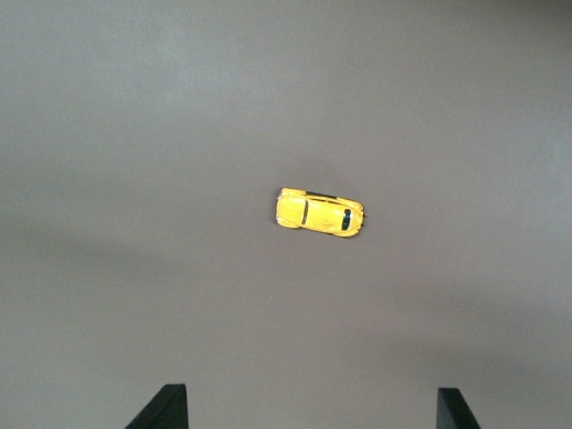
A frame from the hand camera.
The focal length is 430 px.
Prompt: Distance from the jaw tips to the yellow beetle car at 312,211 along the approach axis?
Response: Still 34.7 cm.

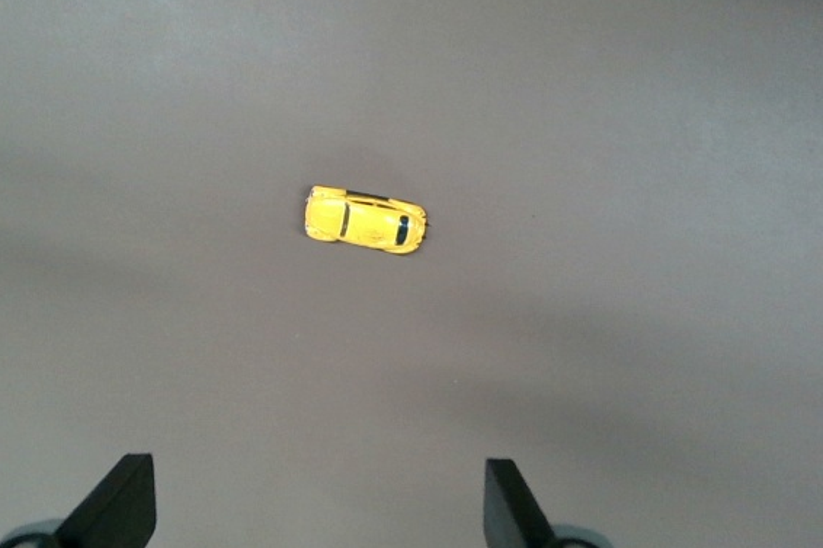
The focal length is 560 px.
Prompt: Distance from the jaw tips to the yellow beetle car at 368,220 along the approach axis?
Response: Still 32.0 cm.

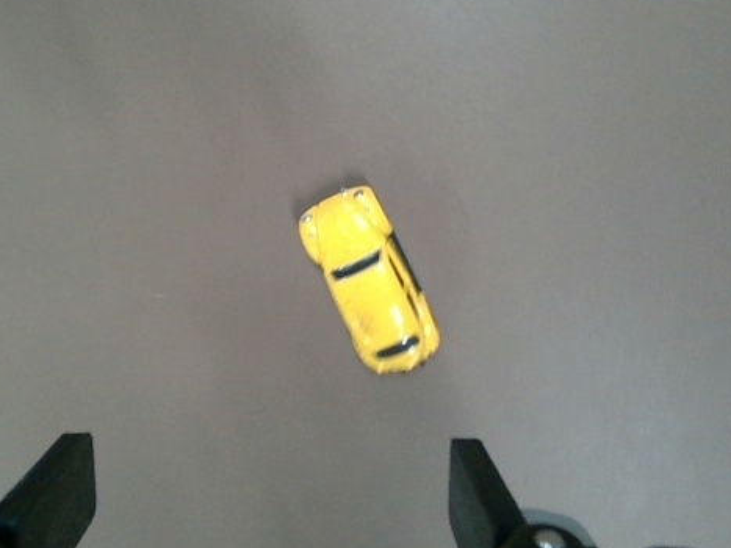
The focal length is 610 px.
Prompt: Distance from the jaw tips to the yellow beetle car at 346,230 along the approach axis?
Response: Still 15.6 cm.

